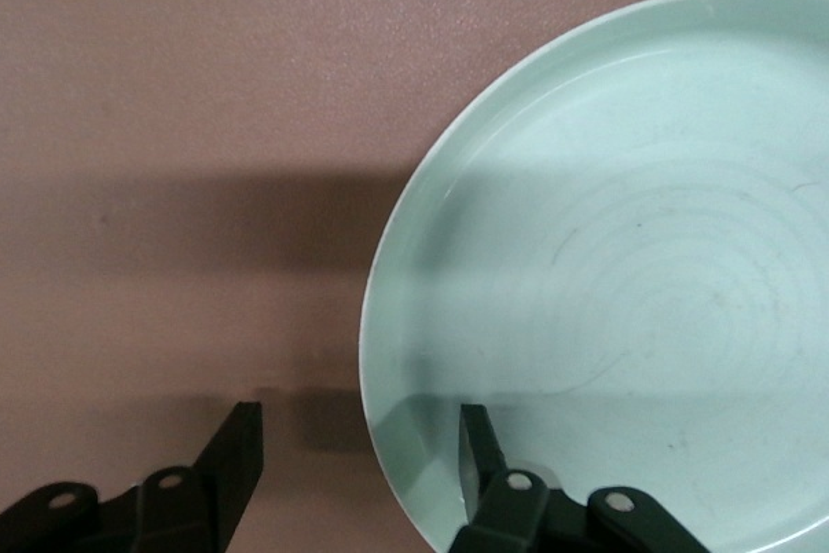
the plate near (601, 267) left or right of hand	Right.
